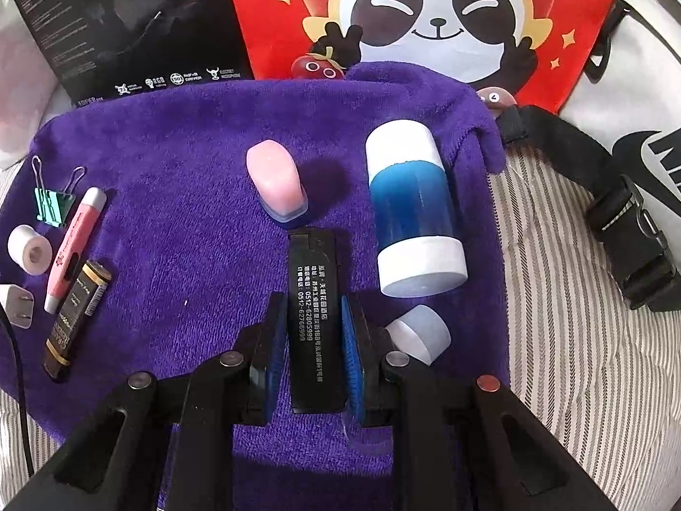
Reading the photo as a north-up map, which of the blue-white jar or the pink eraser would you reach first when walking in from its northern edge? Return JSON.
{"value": "the pink eraser"}
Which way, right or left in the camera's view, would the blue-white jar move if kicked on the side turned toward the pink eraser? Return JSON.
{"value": "right"}
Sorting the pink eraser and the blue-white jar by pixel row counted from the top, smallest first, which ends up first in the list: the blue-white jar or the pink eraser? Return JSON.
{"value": "the pink eraser"}
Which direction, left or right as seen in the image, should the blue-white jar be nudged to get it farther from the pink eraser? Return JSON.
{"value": "right"}
